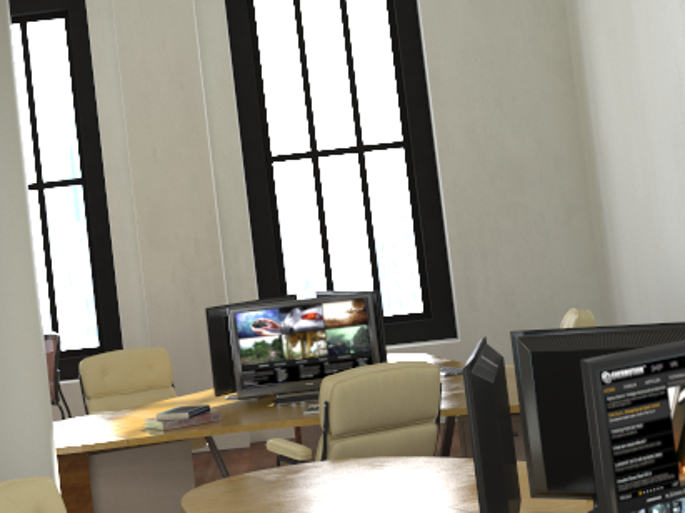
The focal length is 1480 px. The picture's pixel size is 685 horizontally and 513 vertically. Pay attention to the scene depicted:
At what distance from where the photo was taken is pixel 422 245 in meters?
12.5

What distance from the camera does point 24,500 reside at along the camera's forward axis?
441cm

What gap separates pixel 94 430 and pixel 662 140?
4143 mm

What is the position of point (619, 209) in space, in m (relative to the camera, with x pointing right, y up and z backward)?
(2.02, 0.36, -11.17)

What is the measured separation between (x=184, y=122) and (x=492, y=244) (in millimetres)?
2694

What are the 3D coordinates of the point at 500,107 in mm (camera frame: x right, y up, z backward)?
(1276, 1225, -12217)

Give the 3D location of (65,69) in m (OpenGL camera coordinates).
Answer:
(-3.59, 2.43, -18.82)

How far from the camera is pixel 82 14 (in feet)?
40.3

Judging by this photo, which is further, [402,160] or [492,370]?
[402,160]

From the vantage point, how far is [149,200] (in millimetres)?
11904

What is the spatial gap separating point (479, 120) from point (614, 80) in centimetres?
167

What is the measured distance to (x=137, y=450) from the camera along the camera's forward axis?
7693 millimetres

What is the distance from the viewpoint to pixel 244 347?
820cm

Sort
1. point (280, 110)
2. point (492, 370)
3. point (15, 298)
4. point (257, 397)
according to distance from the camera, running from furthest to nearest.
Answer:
1. point (280, 110)
2. point (257, 397)
3. point (15, 298)
4. point (492, 370)

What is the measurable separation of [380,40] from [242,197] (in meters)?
8.50

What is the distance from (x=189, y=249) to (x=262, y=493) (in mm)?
6635

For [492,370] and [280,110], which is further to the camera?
[280,110]

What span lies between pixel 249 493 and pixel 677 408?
2.10m

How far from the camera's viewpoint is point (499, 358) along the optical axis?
435 cm

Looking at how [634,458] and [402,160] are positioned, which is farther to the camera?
[402,160]

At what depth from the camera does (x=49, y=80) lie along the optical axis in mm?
18752

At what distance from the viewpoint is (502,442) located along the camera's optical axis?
12.8ft

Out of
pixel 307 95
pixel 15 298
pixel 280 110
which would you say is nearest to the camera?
pixel 15 298
